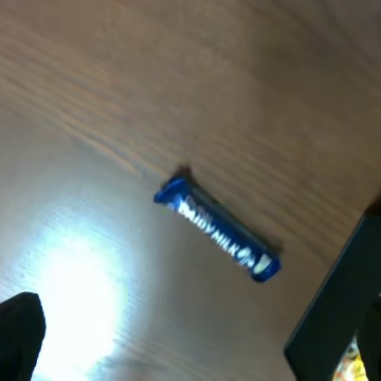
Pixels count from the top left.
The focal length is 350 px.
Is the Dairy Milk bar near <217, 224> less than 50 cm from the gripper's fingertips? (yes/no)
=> Yes
